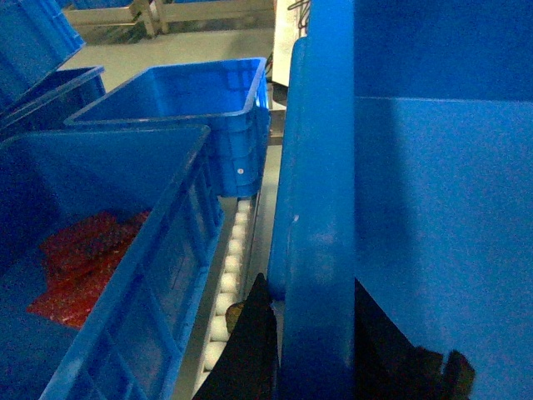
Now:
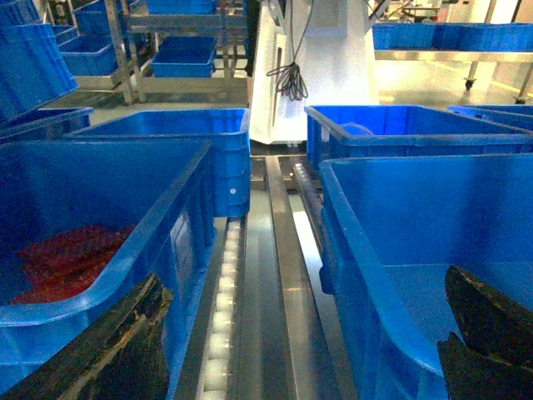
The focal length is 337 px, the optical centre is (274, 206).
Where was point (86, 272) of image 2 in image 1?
[93, 277]
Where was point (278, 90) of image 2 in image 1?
[301, 26]
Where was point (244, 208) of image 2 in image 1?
[254, 187]
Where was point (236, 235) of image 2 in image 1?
[245, 217]
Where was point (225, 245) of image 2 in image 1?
[232, 231]
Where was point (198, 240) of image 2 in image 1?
[197, 240]
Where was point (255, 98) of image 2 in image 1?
[278, 31]
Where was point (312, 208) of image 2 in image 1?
hidden
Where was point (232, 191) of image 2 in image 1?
[240, 171]
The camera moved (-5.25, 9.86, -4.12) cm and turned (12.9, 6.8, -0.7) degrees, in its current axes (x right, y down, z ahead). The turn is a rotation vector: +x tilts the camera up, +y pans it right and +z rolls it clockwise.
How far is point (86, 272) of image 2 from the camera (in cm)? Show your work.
Match in image 1: (93, 277)
Lens distortion: small
Without the rotation = (93, 277) rotated by (-12.9, -6.8, 0.7) degrees = (18, 368)
Shift in y = 368 - 272 = 96 px
Pixels from centre = 368 - 206 = 162 px
Depth = (focal length · move down - pixels from centre · move ahead) / shift = (337 · 9.86 - 162 · (-4.12)) / 96 = (3322.82 - (-667.44)) / 96 = 3990.26 / 96 = 41.6 cm
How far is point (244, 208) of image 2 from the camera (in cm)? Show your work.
Match in image 1: (254, 187)
Lens distortion: small
Without the rotation = (254, 187) rotated by (-12.9, -6.8, 0.7) degrees = (212, 263)
Shift in y = 263 - 208 = 55 px
Pixels from centre = 263 - 206 = 57 px
Depth = (focal length · move down - pixels from centre · move ahead) / shift = (337 · 9.86 - 57 · (-4.12)) / 55 = (3322.82 - (-234.84)) / 55 = 3557.66 / 55 = 64.7 cm
